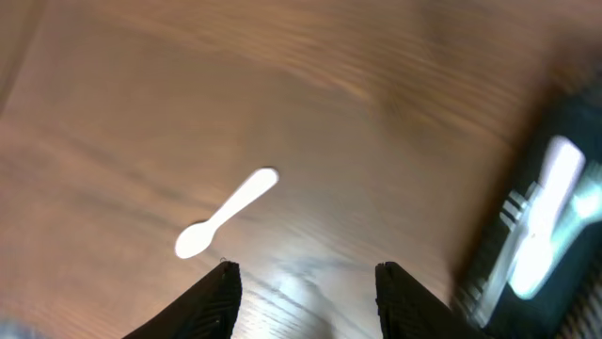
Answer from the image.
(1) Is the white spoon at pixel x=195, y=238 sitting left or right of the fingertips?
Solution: Left
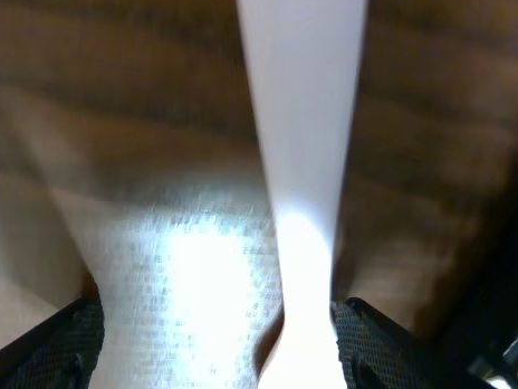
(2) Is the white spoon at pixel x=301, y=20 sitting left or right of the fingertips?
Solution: Right
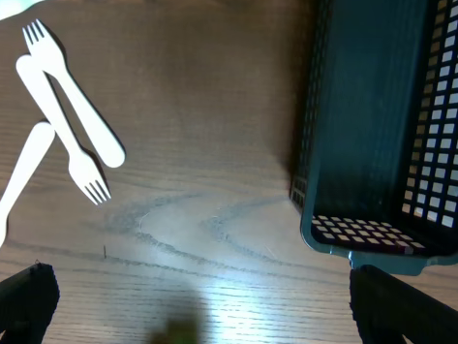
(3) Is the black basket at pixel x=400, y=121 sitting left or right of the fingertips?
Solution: Right
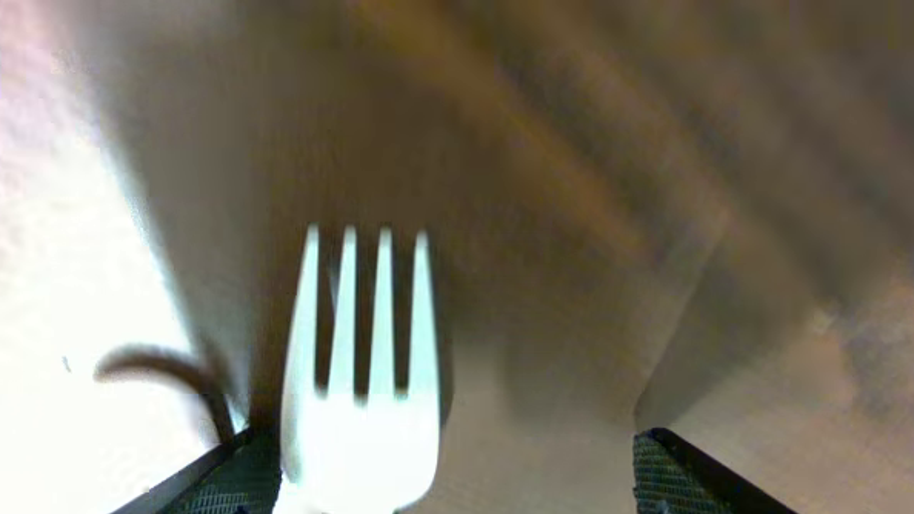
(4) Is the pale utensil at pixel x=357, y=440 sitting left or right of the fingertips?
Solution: Left
